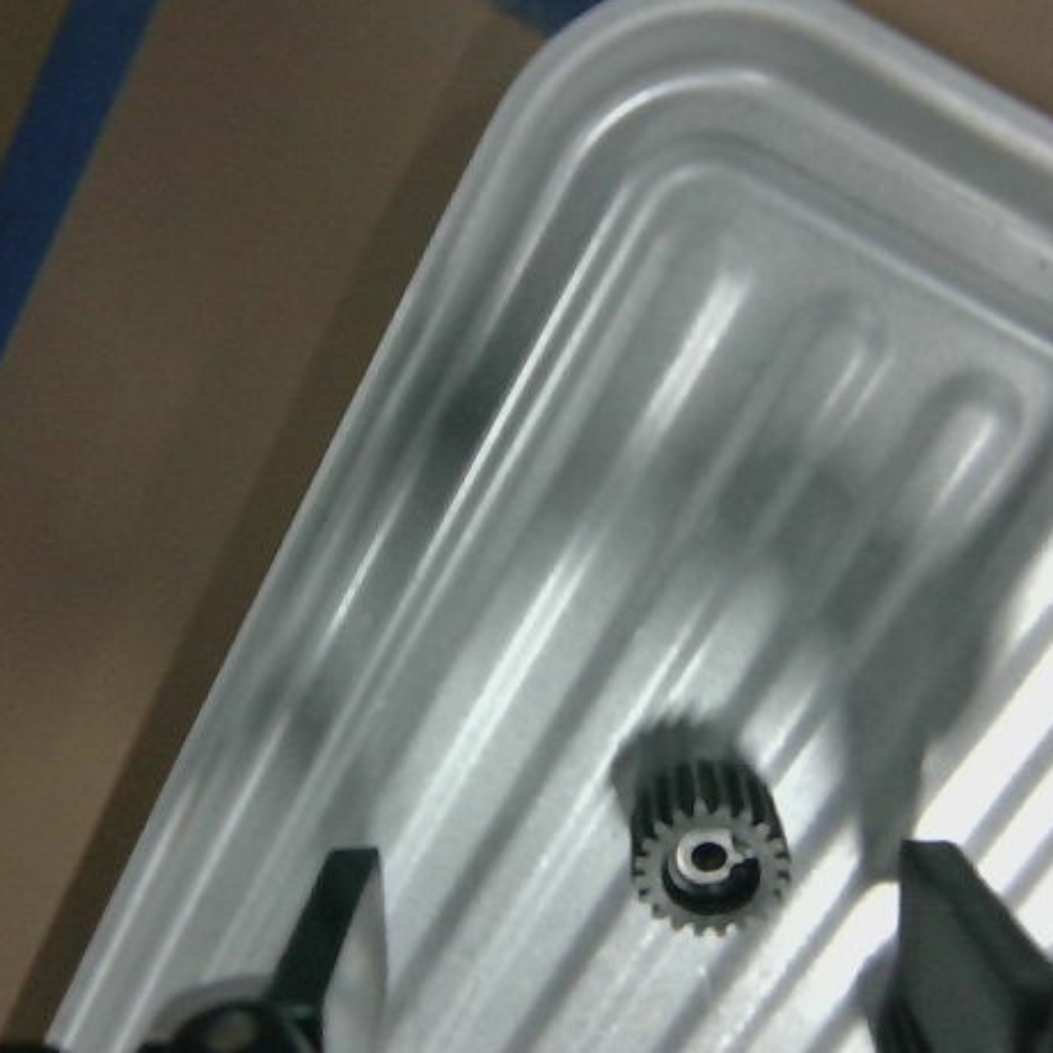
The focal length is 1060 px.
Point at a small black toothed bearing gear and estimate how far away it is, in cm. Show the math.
Pixel: (708, 848)
Edges: (711, 761), (711, 928)
Apparent size = 928 − 761 = 167 px
Real size ≈ 2.2 cm
Depth = focal length × real size / apparent size = 1060 × 2.2 / 167 = 14.0 cm
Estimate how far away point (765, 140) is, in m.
0.13
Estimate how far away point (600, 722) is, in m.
0.15
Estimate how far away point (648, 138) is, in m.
0.13
